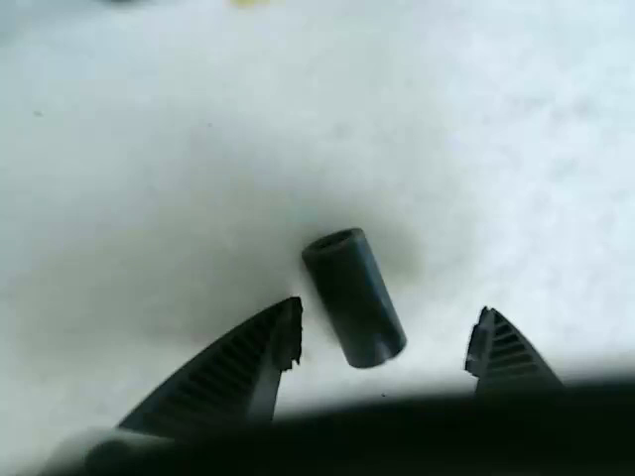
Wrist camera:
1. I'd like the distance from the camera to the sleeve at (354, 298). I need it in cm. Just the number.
11.6
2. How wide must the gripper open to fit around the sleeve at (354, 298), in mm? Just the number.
18
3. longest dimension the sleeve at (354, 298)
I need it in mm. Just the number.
37
